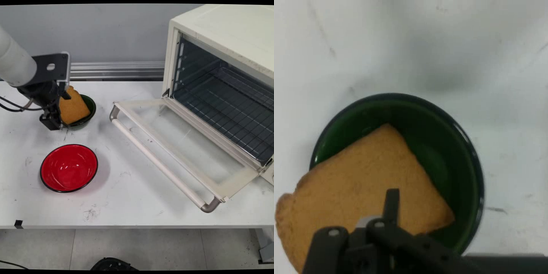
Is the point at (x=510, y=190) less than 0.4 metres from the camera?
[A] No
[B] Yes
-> [B] Yes
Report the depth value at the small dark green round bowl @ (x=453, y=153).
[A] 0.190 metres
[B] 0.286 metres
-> [B] 0.286 metres
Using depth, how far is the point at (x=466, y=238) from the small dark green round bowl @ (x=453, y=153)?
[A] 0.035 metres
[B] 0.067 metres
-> [B] 0.067 metres
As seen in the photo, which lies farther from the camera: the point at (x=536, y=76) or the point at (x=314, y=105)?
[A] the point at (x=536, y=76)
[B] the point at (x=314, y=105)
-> [B] the point at (x=314, y=105)
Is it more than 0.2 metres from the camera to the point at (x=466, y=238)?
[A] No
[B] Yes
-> [B] Yes
